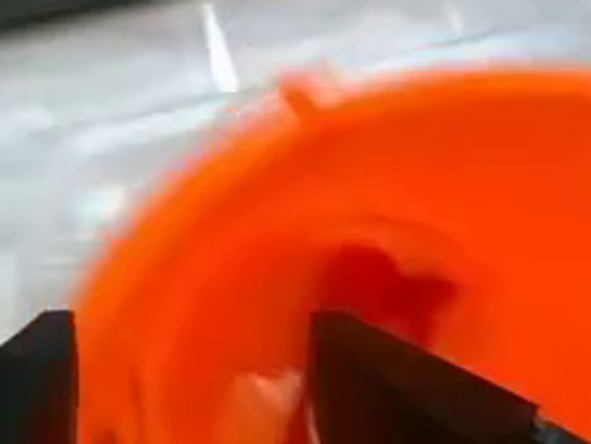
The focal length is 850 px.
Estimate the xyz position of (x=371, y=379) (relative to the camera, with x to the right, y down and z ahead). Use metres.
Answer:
(0.007, 0.016, 0.090)

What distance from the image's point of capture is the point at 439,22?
0.248 metres

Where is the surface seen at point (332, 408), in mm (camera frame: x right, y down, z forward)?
(4, 21, 101)

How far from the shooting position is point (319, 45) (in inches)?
9.61

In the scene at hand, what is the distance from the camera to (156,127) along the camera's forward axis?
0.238 m

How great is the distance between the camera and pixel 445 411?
81mm

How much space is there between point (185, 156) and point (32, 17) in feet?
0.187

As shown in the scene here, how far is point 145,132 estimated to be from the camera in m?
0.237

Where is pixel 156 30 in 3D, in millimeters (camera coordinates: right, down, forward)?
(-40, -54, 237)

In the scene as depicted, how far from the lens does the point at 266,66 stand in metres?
0.242

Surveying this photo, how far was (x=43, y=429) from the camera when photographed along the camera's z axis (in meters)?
0.077

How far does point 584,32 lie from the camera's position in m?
0.254

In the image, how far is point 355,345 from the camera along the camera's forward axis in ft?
0.321
